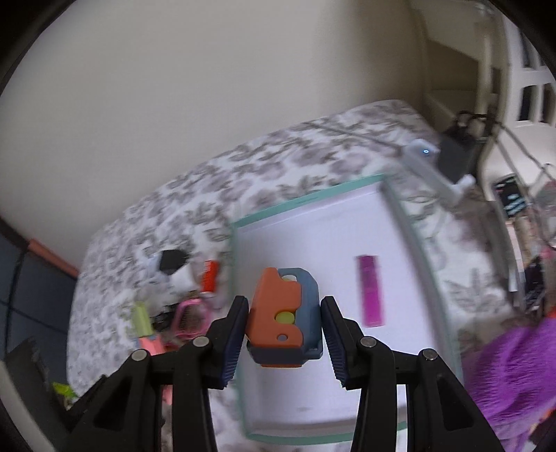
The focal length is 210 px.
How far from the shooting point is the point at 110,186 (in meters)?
0.54

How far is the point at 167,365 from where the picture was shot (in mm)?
64

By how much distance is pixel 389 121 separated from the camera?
33.5 centimetres

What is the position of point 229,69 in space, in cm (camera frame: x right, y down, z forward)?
(-11.0, -36.7, 32.6)

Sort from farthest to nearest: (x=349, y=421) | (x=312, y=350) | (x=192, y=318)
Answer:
(x=192, y=318)
(x=349, y=421)
(x=312, y=350)

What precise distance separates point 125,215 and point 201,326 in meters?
0.56

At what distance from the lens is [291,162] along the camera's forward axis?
37.1 centimetres

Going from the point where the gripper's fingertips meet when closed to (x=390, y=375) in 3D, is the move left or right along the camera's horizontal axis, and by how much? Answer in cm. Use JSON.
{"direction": "right", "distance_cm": 3.5}

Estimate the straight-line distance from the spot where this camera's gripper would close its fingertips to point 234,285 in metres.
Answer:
0.18

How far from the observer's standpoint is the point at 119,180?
1.724 ft

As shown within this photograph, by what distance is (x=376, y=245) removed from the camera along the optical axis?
24.5 centimetres

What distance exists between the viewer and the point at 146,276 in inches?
15.42

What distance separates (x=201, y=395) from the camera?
4.9 cm

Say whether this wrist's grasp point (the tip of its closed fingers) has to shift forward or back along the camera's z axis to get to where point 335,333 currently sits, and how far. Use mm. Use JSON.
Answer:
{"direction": "back", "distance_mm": 44}

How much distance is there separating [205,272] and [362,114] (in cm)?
43.4

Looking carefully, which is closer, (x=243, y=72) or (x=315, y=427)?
(x=315, y=427)

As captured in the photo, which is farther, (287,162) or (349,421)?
(287,162)

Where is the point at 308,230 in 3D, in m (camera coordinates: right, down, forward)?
(0.036, -0.020, 0.291)

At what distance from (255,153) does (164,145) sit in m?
0.27

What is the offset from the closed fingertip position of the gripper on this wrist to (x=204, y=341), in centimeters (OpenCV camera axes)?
(-3.2, 0.2, -5.4)

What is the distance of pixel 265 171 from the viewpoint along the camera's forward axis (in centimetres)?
38.5

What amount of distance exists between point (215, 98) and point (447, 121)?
1.710 feet

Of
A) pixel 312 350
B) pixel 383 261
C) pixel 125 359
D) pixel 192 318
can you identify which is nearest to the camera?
pixel 312 350

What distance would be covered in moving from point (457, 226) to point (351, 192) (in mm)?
159

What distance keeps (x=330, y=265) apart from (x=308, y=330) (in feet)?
0.54

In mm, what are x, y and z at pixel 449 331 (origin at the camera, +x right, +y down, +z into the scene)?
(162, 83, 148)
